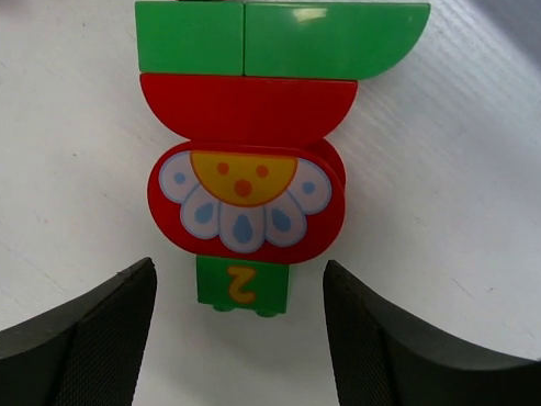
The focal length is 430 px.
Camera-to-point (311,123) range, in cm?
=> 12.4
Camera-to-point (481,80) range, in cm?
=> 14.2
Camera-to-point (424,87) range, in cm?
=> 14.5
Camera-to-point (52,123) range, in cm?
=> 17.0
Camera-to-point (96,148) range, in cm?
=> 17.1
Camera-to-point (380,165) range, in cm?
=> 15.5
